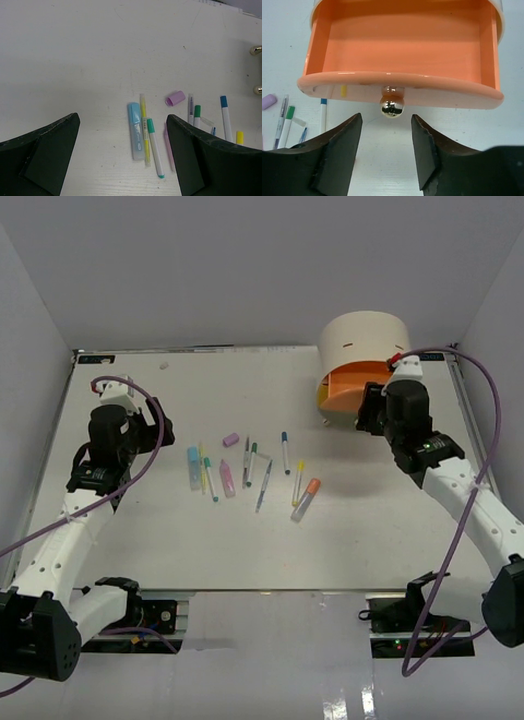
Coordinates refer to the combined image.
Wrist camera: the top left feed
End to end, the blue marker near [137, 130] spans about 121 millimetres.
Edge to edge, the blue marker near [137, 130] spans 24 millimetres.
